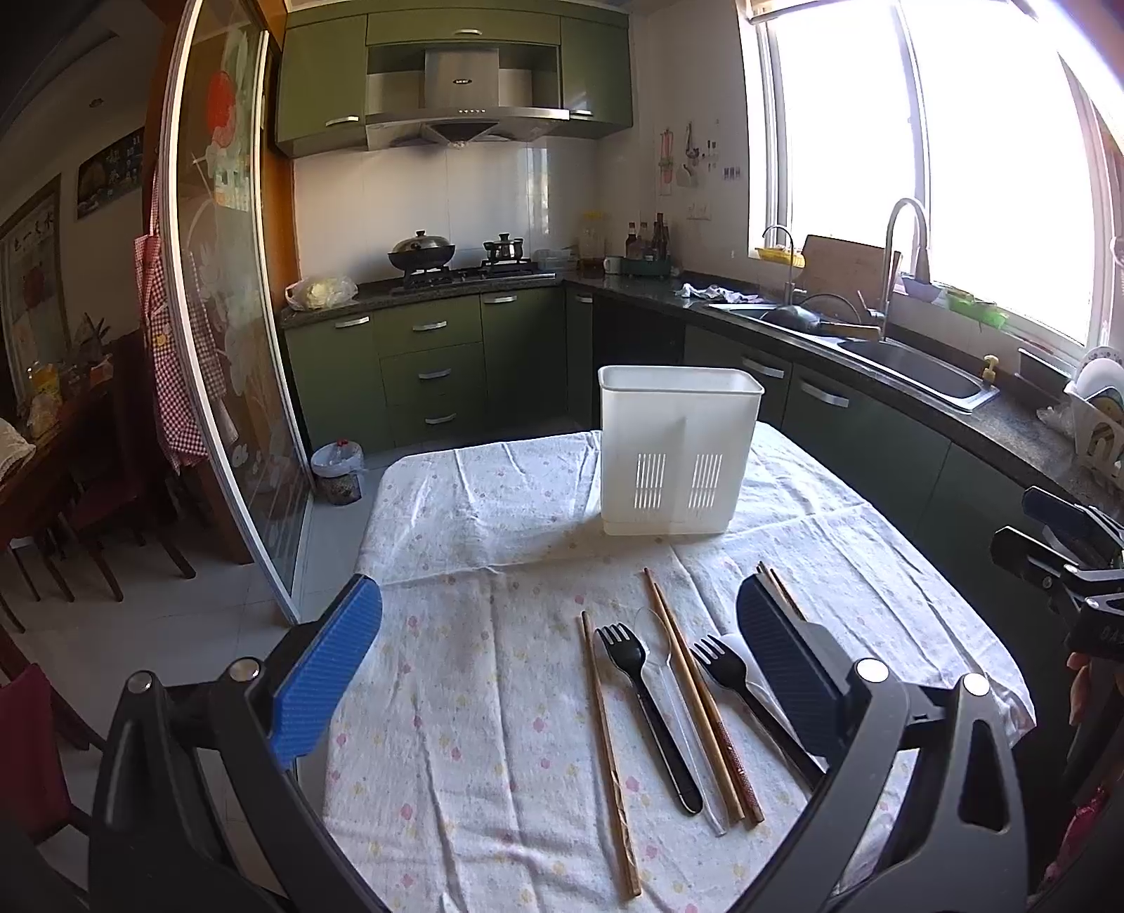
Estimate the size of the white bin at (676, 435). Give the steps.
Real span: about 16.2 cm
Opposite edges: (681, 367), (681, 533)
Apparent span = 533 - 367 = 166 px
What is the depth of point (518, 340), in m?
1.916
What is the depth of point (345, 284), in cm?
164.5
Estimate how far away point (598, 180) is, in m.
2.195
